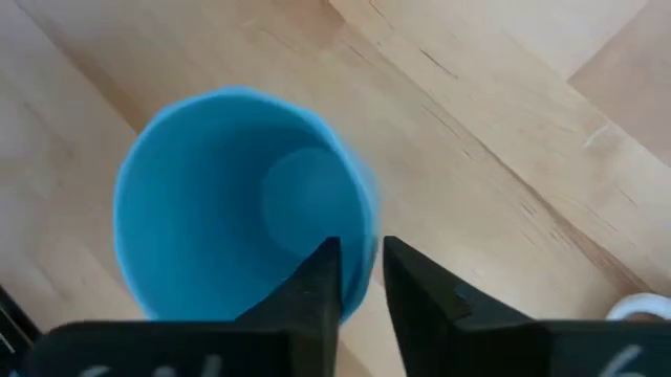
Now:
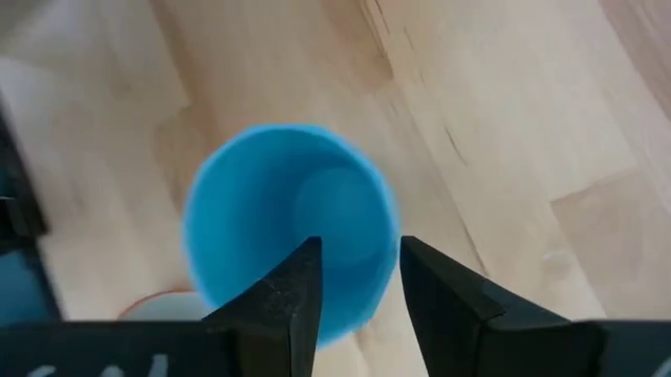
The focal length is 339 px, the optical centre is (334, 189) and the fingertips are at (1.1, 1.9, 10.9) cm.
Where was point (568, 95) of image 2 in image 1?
out of view
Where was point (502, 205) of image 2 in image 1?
[515, 105]
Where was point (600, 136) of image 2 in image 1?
out of view
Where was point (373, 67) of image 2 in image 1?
[321, 20]
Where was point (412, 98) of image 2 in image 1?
[372, 33]
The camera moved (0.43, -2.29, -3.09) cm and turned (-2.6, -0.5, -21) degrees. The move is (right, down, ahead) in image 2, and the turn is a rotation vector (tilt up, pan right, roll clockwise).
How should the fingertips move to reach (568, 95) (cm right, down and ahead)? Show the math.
Same point in image 1: out of view, so can't triangulate
Depth ≈ 18.9 cm
Right of the camera ≈ 13.3 cm
Down from the camera ≈ -5.3 cm
Offset = (right, down, depth) - fingertips = (13.3, -5.3, 18.9) - (1.1, 1.9, 10.9) = (12.2, -7.2, 8.0) cm
Between the fingers? no
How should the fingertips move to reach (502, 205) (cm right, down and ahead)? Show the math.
Same point in image 1: (515, 105)
Lens distortion: small
Corrected for the turn = (515, 105) rotated by (2.6, 0.5, 21) degrees = (541, 161)
Parallax in y = 161 - 205 = -44 px
Pixels from centre = 161 - 189 = -28 px
Depth = (focal length · move down - pixels from centre · move ahead) / parallax = (339 · (-2.29) - (-28) · (-3.09)) / (-44) = (-776.31 - 86.52) / (-44) = -862.83 / (-44) = 19.6 cm
Right of the camera = (x - centre x) · depth / focal length = (502 - 334) · 19.6 / 339 = 9.7 cm
Down from the camera = (y - centre y) · depth / focal length = (205 - 189) · 19.6 / 339 = 0.9 cm
Offset = (right, down, depth) - fingertips = (9.7, 0.9, 19.6) - (1.1, 1.9, 10.9) = (8.6, -1.0, 8.7) cm
Between the fingers? no
